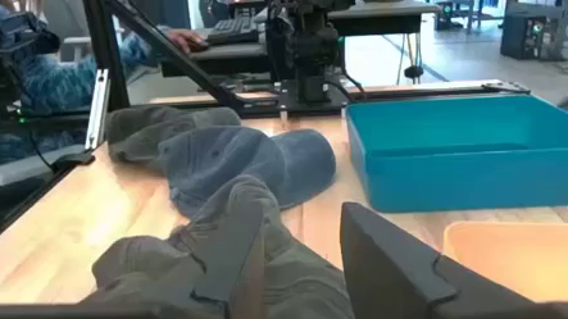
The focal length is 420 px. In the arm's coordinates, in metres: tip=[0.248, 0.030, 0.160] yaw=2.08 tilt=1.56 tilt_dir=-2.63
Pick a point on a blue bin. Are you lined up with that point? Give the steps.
Blue bin: pixel (425, 176)
Going straight down, the gripper lands: below the image
Gap right in the image ~ 0.141 m
Gap up in the image ~ 0.285 m
Image right, in the arm's axes = (cos(yaw), sin(yaw)) = (cos(2.08), sin(2.08)) = (-0.487, 0.873)
Image up, in the arm's axes = (-sin(yaw), cos(yaw)) = (-0.873, -0.487)
Move = gap right * image right + gap up * image up = 0.141 * (-0.487, 0.873) + 0.285 * (-0.873, -0.487) = (-0.317, -0.016) m
Goal = tip + move = (0.248, 0.030) + (-0.317, -0.016) = (-0.069, 0.014) m
Distance to move = sqrt((-0.317)**2 + (-0.016)**2) = 0.317 m
Lined up (within 0.02 m)? 0.317 >= 0.02, so no
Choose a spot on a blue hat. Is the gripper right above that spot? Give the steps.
Blue hat: pixel (213, 154)
Going straight down, the gripper lands: below the image
Gap right in the image ~ -0.087 m
Gap up in the image ~ 0.386 m
Image right, in the arm's axes = (cos(yaw), sin(yaw)) = (cos(2.08), sin(2.08)) = (-0.487, 0.873)
Image up, in the arm's axes = (-sin(yaw), cos(yaw)) = (-0.873, -0.487)
Move = gap right * image right + gap up * image up = -0.087 * (-0.487, 0.873) + 0.386 * (-0.873, -0.487) = (-0.295, -0.264) m
Goal = tip + move = (0.248, 0.030) + (-0.295, -0.264) = (-0.047, -0.234) m
Distance to move = sqrt((-0.295)**2 + (-0.264)**2) = 0.396 m
Lined up (within 0.02 m)? 0.396 >= 0.02, so no
